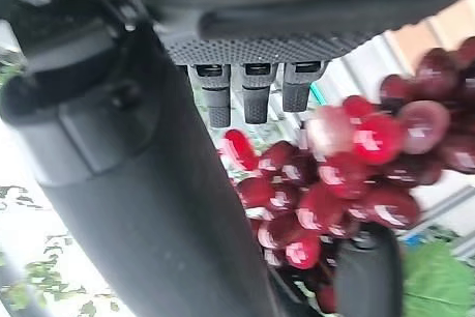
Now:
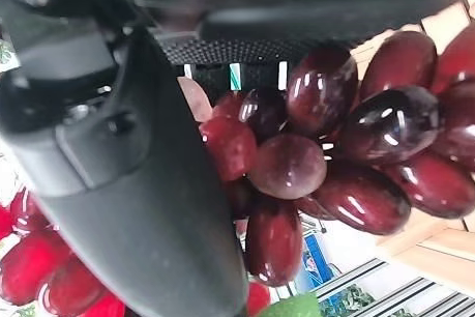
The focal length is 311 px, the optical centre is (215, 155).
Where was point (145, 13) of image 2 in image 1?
on the gripper
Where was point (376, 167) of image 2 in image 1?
moved
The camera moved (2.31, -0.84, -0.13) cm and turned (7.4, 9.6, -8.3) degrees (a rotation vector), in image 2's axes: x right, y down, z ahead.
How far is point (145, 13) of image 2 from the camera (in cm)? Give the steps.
In image 1: it moves with the camera, so can't triangulate
Depth: about 5.5 cm
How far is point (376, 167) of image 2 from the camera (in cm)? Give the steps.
In image 1: it moved, so can't triangulate
Depth: about 9.2 cm
